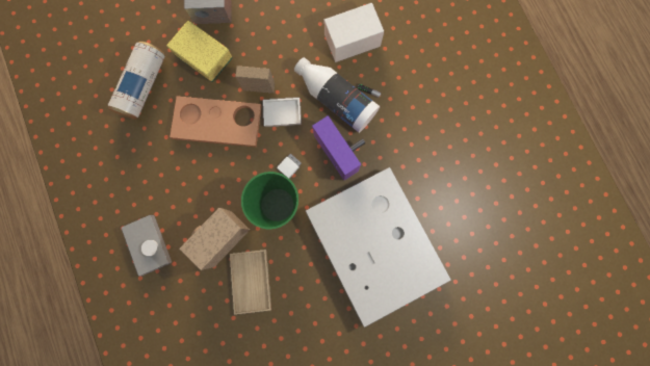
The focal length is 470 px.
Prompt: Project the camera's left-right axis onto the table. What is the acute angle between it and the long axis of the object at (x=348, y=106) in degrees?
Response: 40

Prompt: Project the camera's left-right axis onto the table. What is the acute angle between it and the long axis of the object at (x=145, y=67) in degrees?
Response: 70

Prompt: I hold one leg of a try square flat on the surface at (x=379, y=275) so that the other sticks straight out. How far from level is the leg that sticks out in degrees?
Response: 90

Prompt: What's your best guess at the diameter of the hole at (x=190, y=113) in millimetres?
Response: 39

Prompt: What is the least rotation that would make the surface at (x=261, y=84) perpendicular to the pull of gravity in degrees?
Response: 90

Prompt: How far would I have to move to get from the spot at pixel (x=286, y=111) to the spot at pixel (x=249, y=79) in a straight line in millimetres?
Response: 96

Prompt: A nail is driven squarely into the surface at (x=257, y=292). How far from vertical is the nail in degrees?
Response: 0

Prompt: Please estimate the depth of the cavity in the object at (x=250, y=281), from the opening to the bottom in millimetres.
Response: 8

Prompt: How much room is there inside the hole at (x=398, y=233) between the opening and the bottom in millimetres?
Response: 14

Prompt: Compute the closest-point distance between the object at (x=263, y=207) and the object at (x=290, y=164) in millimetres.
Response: 19

